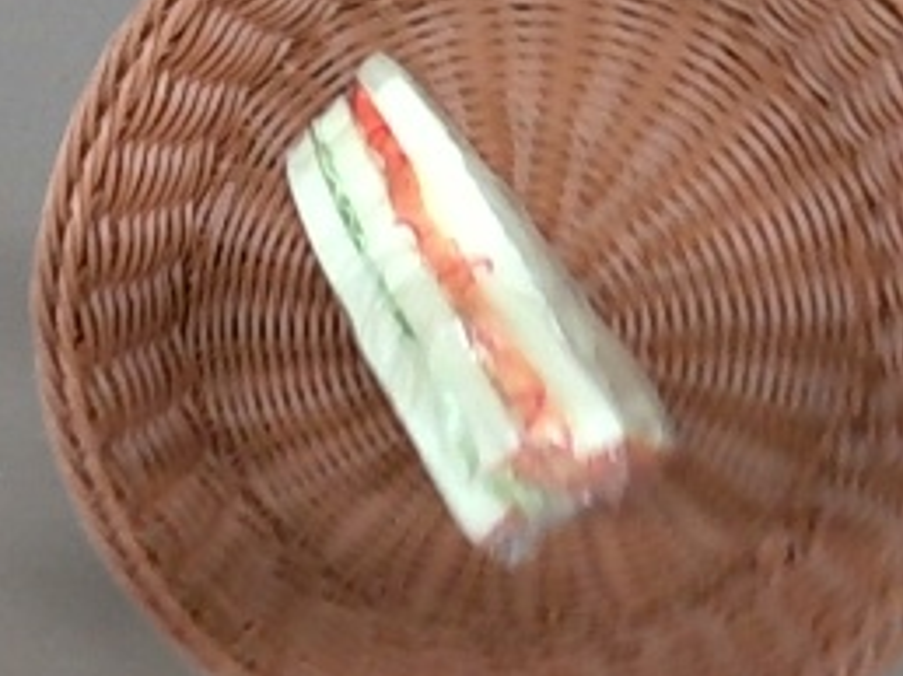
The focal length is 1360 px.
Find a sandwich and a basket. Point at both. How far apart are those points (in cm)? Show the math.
Sandwich: at (474, 309), depth: about 35.2 cm
Basket: at (852, 43), depth: about 37.4 cm
Gap across the image: about 13.2 cm
Depth gap = 37.4 - 35.2 = 2.2 cm
Distance = sqrt(gap across the image^2 + depth gap^2) = sqrt(13.2^2 + 2.2^2) = 13.4 cm
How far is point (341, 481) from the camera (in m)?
0.461
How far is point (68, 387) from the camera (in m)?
0.415
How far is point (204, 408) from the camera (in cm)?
46.0
